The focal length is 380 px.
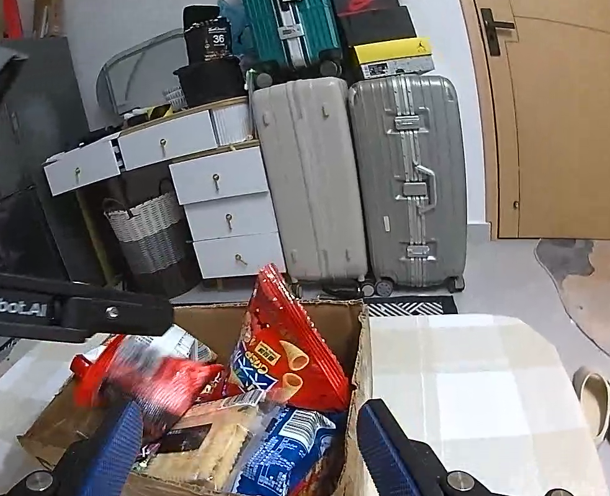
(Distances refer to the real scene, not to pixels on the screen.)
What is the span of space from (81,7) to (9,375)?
7.419 feet

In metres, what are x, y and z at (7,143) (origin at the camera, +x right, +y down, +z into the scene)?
(-1.530, -0.645, 1.523)

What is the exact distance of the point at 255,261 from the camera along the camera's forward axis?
5.286 feet

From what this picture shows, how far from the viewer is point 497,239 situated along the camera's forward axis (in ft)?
6.223

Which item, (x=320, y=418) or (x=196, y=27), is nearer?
(x=320, y=418)

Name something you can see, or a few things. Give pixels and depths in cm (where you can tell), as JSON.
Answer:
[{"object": "upright red chip bag", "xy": [285, 345], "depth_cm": 22.0}, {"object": "cracker pack", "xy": [212, 447]}, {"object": "blue packet", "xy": [282, 457], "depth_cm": 18.1}]

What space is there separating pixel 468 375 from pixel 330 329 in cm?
16.8

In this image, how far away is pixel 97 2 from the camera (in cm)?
164.5

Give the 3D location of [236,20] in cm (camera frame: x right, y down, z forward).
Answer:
(-23.9, -95.2, 135.5)

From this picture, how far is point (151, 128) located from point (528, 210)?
6.157 feet

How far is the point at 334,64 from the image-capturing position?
50.08 inches

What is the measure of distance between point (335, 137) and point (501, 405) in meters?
1.137

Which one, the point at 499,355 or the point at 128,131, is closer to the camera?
the point at 499,355

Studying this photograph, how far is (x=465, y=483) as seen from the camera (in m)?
0.073

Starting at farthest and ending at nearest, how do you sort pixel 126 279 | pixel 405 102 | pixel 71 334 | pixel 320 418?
1. pixel 126 279
2. pixel 405 102
3. pixel 320 418
4. pixel 71 334

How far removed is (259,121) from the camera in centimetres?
133.5

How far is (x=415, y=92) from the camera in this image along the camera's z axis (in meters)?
1.184

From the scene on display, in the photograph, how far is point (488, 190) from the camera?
5.975ft
